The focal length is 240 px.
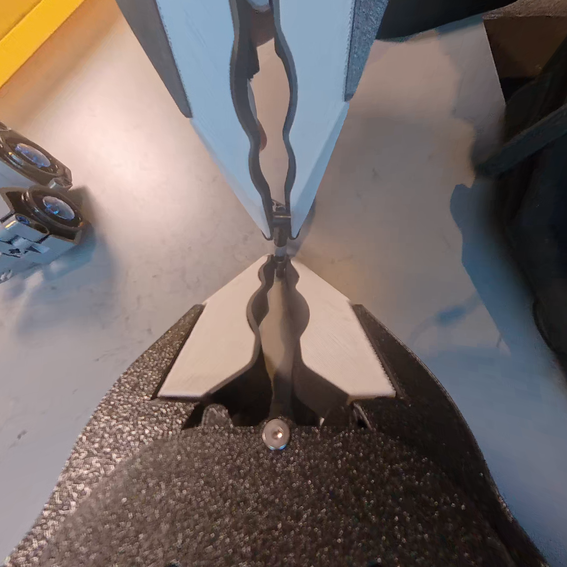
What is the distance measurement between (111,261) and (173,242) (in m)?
0.04

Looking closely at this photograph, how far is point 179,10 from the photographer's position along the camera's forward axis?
0.255ft

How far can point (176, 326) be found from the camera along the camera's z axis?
85 mm

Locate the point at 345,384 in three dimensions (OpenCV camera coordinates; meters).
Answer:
(0.017, 0.028, 0.066)

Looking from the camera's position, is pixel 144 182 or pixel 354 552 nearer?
pixel 354 552

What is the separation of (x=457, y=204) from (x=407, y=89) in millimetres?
109

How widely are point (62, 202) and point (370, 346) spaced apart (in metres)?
0.20

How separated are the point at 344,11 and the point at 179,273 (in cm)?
14.6

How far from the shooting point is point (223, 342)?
0.260 ft

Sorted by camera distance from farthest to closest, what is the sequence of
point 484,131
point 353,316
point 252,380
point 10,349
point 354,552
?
point 484,131 → point 10,349 → point 353,316 → point 252,380 → point 354,552

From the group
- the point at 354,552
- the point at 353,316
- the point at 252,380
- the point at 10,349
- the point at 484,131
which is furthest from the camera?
the point at 484,131

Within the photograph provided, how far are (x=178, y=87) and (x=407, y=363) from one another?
0.416 feet

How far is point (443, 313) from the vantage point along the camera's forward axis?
5.74 inches

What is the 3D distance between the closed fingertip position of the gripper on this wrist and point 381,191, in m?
0.09

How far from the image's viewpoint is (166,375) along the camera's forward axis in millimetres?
69

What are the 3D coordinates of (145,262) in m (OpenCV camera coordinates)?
(-0.094, -0.014, 0.163)

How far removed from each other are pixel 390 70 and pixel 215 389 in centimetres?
26.9

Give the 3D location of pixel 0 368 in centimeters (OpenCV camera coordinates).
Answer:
(-17.5, 5.3, 14.7)

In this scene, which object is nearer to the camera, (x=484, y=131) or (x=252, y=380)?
(x=252, y=380)

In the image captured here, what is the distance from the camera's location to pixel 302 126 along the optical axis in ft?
0.32

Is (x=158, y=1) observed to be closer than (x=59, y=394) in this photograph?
Yes

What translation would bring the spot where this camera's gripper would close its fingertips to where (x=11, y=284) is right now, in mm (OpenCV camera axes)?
(-185, 15, 9)

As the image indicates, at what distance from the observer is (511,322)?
14.2 centimetres

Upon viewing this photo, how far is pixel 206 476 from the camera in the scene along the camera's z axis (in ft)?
0.15

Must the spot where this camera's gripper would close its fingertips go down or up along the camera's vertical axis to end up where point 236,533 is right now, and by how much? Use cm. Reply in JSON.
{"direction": "down", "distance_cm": 5.6}

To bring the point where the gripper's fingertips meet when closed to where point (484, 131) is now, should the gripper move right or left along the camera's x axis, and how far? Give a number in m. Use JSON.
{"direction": "right", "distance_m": 0.151}

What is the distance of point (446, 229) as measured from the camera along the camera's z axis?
0.16 meters
